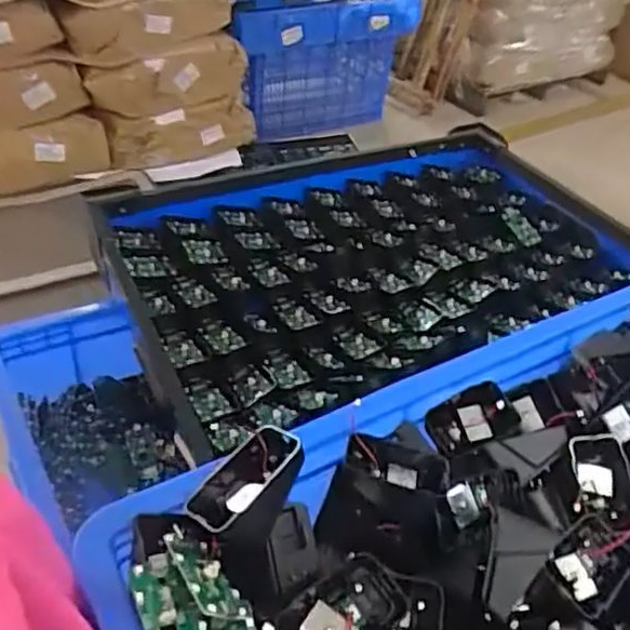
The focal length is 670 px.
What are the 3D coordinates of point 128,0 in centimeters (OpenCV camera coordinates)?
(-57.3, -96.5, 204.9)

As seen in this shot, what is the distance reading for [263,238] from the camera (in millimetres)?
841

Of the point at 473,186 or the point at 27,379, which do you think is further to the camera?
the point at 473,186

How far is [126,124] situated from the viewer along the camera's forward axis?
2123 millimetres

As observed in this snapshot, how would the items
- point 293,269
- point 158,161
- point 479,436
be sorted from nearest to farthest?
point 479,436
point 293,269
point 158,161

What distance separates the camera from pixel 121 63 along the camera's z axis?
2.037m

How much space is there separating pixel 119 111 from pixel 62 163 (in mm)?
238

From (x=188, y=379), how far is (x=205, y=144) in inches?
66.98

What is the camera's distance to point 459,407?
52.3cm

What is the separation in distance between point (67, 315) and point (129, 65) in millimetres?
1534

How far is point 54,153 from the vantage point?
2.078m

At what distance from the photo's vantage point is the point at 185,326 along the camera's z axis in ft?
2.381

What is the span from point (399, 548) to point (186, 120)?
1.983 m

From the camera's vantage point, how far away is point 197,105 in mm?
2274

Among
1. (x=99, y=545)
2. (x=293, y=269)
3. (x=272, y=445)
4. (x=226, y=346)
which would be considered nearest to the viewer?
(x=99, y=545)

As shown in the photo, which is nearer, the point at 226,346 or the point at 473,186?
the point at 226,346

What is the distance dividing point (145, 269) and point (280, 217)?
19.2 cm

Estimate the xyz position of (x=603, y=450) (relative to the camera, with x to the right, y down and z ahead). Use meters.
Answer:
(0.215, 0.101, 0.495)

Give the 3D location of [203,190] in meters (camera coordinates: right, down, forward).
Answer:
(-0.139, -0.156, 0.845)

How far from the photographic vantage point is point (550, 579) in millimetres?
429

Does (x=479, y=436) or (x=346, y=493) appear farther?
(x=479, y=436)

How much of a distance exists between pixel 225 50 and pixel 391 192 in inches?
61.04

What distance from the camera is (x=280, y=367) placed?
70.7 cm
